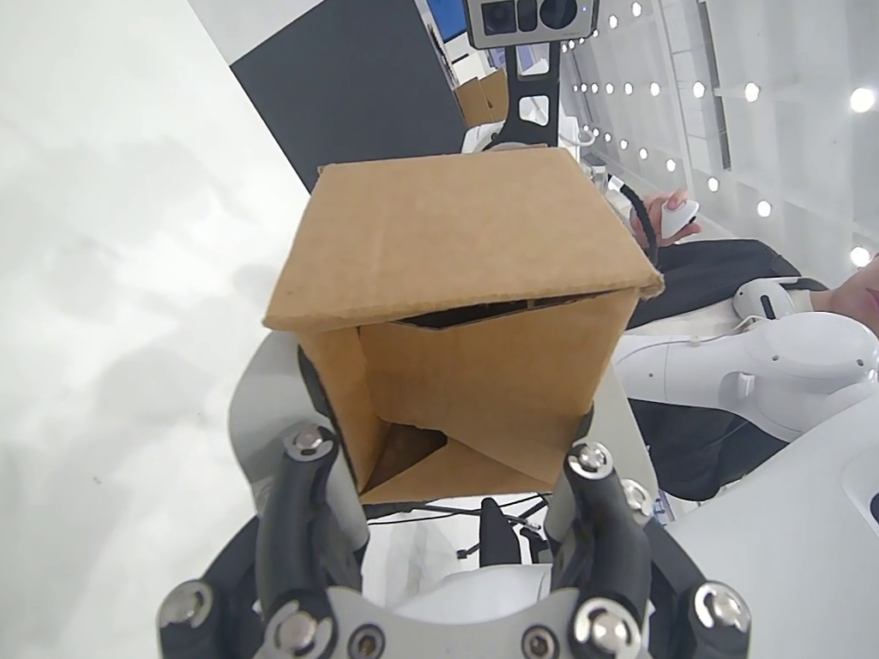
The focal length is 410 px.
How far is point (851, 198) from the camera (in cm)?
384.5
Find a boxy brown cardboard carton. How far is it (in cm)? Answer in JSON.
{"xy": [458, 301], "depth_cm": 8.3}
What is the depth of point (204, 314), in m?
0.387
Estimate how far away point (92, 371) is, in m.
0.281
